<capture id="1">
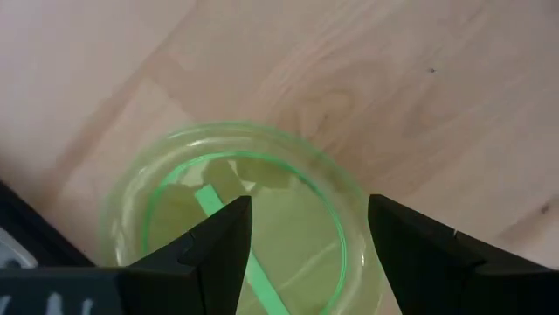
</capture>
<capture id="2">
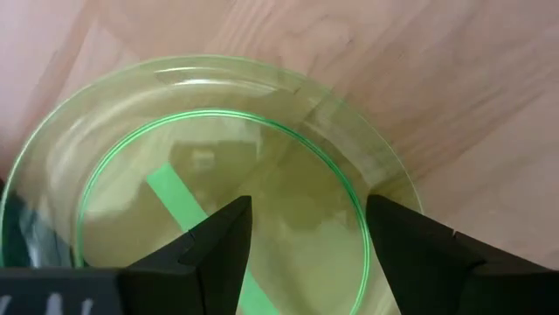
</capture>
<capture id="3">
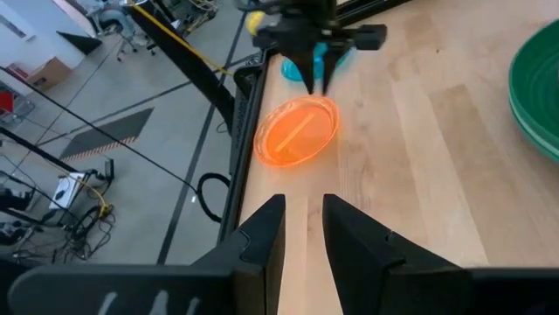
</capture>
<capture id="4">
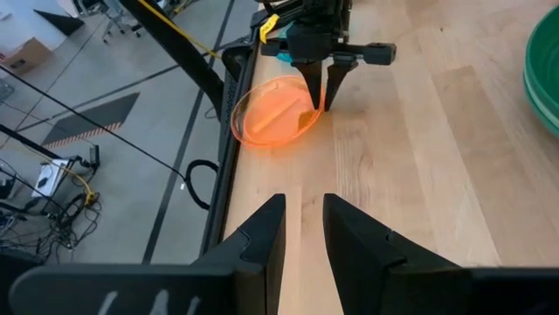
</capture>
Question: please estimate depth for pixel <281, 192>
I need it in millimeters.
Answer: Around 393 millimeters.

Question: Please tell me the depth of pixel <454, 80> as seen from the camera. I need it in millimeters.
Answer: Around 366 millimeters.

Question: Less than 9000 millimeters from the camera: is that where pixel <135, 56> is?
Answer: Yes.

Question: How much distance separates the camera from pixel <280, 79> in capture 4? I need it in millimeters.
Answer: Around 527 millimeters.

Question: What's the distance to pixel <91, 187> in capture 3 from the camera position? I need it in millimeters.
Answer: Around 2573 millimeters.

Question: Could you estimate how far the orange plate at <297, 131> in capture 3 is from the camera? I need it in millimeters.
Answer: Around 500 millimeters.

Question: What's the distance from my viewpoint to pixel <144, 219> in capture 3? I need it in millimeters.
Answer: Around 2072 millimeters.

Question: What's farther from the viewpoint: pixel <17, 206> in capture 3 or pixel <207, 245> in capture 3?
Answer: Pixel <17, 206> in capture 3.

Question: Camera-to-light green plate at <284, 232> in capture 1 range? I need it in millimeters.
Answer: Around 160 millimeters.

